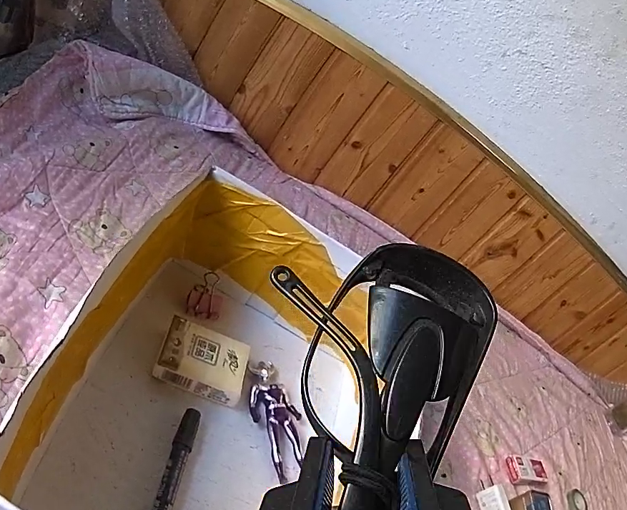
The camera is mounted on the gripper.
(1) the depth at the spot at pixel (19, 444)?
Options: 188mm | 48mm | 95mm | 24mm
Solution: 188mm
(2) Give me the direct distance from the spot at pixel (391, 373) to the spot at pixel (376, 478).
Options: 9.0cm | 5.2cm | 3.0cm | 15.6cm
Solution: 3.0cm
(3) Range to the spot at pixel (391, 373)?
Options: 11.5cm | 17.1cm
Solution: 11.5cm
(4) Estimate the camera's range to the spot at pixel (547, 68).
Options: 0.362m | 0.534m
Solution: 0.534m
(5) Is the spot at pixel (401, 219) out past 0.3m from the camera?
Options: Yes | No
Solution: Yes
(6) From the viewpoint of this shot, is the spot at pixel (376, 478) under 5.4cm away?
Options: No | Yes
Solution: No
